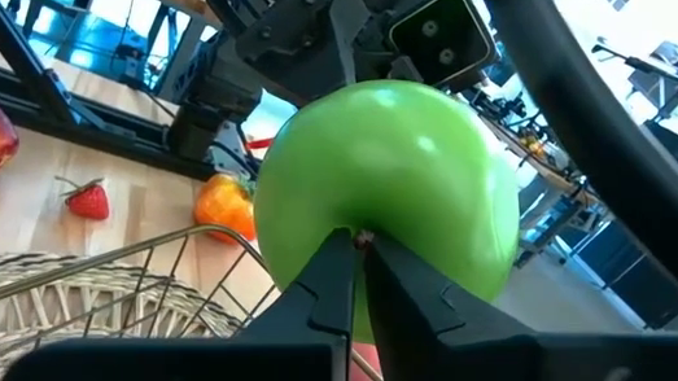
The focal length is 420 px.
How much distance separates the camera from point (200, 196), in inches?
It's about 18.3 in away.

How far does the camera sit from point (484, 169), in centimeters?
Depth: 11.2 cm.

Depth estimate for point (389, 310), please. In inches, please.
Its depth is about 3.2 in.

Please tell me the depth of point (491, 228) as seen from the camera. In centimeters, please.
Depth: 11.0 cm.

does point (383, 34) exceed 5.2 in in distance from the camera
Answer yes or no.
Yes.

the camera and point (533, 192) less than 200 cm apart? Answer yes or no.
No.

